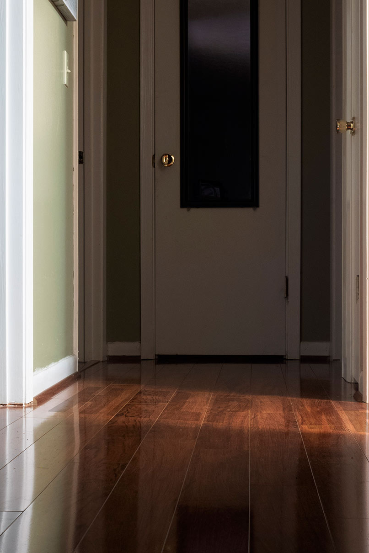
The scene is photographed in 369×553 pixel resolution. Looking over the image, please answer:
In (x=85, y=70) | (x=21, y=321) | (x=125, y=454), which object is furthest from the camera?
(x=85, y=70)

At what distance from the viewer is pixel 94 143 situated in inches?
129

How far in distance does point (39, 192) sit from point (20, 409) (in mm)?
725

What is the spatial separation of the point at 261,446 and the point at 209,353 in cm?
171

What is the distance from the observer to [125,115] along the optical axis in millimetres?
3367

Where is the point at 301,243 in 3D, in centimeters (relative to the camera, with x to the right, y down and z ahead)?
(57, -16, 330)

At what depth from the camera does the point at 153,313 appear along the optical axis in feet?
11.0

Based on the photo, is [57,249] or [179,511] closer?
[179,511]

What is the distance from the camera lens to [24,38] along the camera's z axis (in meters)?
2.12

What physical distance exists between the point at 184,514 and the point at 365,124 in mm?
1515

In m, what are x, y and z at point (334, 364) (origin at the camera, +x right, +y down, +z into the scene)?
(0.69, 0.40, 3.10)

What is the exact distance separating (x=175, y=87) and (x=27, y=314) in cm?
163

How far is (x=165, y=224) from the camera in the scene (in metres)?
3.34

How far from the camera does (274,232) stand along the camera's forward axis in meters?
3.31

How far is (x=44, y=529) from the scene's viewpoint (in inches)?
43.2

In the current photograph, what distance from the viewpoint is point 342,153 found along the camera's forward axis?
8.58ft

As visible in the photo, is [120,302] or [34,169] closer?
[34,169]

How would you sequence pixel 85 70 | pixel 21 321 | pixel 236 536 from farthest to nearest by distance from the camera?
pixel 85 70 > pixel 21 321 > pixel 236 536

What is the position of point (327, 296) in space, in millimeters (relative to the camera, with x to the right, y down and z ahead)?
(702, 100, 3315)

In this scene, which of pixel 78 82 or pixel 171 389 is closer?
pixel 171 389

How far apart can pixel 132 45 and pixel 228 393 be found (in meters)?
1.89

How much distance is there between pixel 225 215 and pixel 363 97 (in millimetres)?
1182

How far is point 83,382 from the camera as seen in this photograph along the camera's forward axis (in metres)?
2.60
